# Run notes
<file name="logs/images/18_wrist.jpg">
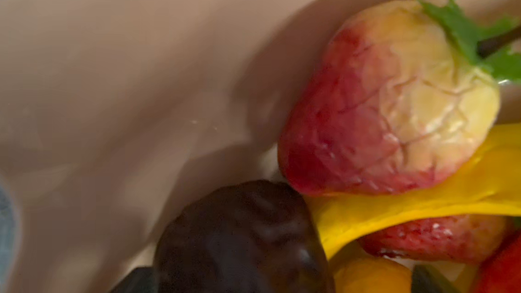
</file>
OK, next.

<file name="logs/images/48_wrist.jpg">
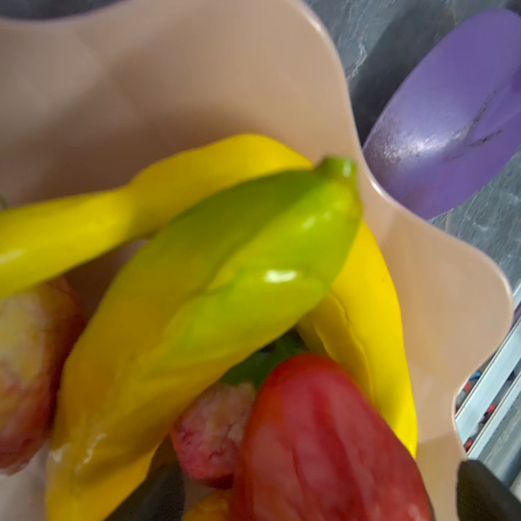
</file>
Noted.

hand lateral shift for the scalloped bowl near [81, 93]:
Left 0.050 m
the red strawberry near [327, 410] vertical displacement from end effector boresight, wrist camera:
Up 0.025 m
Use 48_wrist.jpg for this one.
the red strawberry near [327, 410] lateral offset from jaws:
Right 0.004 m
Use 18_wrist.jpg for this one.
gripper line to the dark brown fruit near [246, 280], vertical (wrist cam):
Up 0.011 m
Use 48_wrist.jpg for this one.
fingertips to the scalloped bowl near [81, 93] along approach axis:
0.023 m
